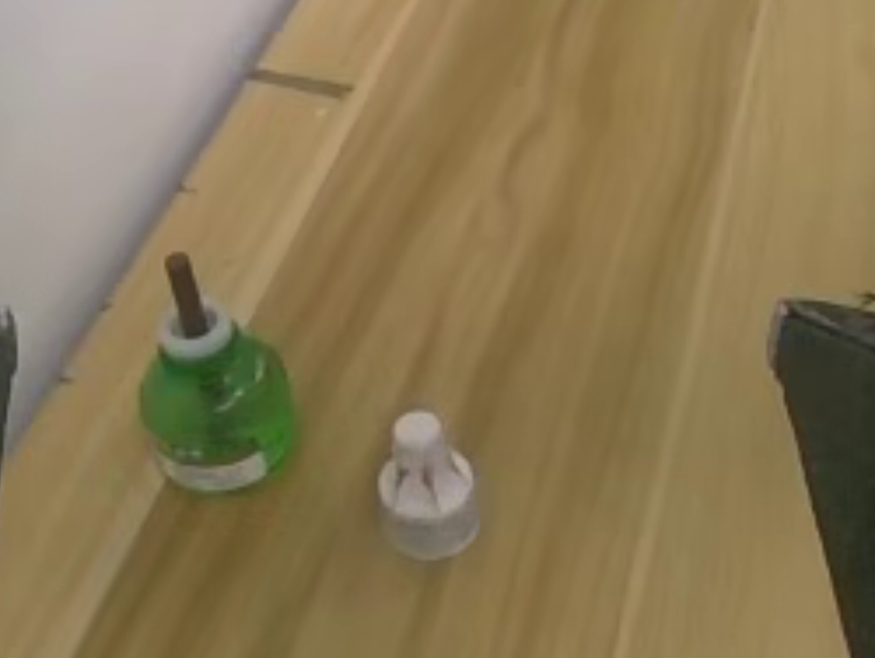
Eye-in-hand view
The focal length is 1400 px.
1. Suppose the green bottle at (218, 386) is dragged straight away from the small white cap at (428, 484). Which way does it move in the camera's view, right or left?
left
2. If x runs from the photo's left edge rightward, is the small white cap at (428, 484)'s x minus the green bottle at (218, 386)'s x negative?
no
